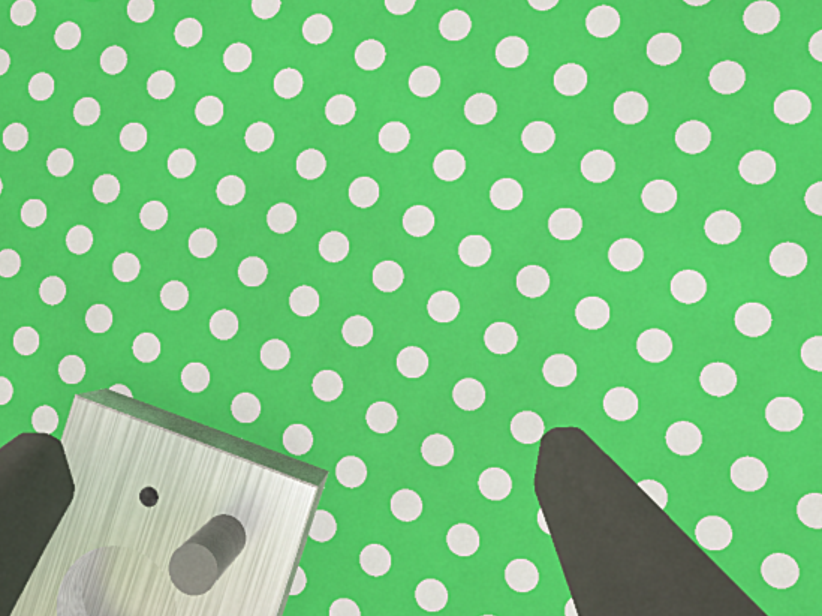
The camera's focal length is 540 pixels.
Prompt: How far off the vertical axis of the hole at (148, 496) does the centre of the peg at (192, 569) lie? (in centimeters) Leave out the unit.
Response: 2

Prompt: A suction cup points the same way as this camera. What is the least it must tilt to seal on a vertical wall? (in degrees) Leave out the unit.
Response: 87

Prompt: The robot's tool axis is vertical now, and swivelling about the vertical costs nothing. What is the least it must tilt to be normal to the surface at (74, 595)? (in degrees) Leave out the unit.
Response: 90

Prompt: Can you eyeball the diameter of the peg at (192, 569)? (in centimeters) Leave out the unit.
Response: 1

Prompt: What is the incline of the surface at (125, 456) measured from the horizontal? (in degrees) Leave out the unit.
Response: 0

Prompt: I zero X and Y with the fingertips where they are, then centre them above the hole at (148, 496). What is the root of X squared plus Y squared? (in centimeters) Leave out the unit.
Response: 5

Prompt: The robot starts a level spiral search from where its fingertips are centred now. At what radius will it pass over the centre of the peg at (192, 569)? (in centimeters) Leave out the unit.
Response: 4

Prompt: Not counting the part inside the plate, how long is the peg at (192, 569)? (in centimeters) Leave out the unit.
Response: 2

